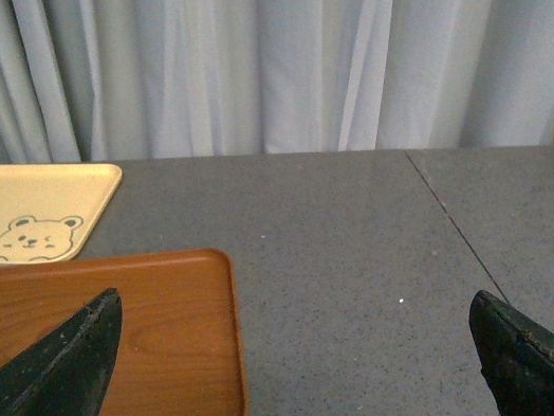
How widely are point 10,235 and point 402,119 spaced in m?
0.580

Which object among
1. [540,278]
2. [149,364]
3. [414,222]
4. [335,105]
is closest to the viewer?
[149,364]

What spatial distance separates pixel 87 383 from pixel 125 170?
1.998 feet

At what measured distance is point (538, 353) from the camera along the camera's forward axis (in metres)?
0.079

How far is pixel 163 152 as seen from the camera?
684mm

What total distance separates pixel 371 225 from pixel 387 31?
0.875ft

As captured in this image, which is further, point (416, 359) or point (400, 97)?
point (400, 97)

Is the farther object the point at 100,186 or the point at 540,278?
the point at 100,186

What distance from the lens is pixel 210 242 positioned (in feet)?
1.643

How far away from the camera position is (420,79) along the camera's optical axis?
0.629 m

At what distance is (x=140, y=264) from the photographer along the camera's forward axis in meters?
0.463

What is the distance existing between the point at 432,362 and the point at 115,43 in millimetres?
563

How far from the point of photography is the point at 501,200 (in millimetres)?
586

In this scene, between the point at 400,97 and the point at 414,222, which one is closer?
the point at 414,222

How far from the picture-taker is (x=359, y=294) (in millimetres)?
433

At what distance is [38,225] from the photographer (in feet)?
1.722

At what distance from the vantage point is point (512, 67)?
64.7 centimetres

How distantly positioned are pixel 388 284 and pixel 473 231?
157mm

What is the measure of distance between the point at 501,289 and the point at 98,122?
59.0cm

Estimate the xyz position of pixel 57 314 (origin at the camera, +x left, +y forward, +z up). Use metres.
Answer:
(0.216, 0.404, -0.105)

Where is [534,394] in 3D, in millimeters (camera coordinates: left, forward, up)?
(-48, 80, -35)

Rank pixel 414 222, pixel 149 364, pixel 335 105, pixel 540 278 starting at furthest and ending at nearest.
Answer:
1. pixel 335 105
2. pixel 414 222
3. pixel 540 278
4. pixel 149 364

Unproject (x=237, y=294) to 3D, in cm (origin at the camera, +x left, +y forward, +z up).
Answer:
(4.1, 43.0, -8.9)
